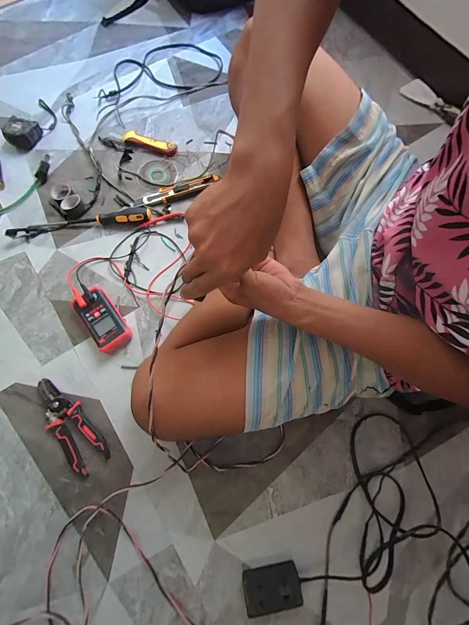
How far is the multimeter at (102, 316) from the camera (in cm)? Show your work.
Opposite edges: (84, 286), (122, 348)
True size parallel to the image plane ≈ 13.4 cm
Apparent size = sqrt((122 - 84)^2 + (348 - 286)^2) = 73 px
Focal length ≈ 260 px
Depth = focal length * true size / apparent size = 260 * 13.4 / 73 = 47.7 cm
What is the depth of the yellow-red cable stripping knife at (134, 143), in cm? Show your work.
Opposite edges: (98, 137), (177, 148)
True size parallel to the image plane ≈ 18.9 cm
Apparent size = sqrt((177 - 98)^2 + (148 - 137)^2) = 80 px
Depth = focal length * true size / apparent size = 260 * 18.9 / 80 = 61.4 cm
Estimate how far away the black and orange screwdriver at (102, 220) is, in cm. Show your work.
Opposite edges: (4, 232), (152, 214)
True size parallel to the image plane ≈ 31.0 cm
Apparent size = sqrt((152 - 4)^2 + (232 - 214)^2) = 149 px
Depth = focal length * true size / apparent size = 260 * 31.0 / 149 = 54.1 cm
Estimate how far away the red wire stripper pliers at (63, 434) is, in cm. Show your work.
Opposite edges: (42, 379), (87, 477)
True size parallel to the image plane ≈ 18.0 cm
Apparent size = sqrt((87 - 42)^2 + (477 - 379)^2) = 108 px
Depth = focal length * true size / apparent size = 260 * 18.0 / 108 = 43.3 cm
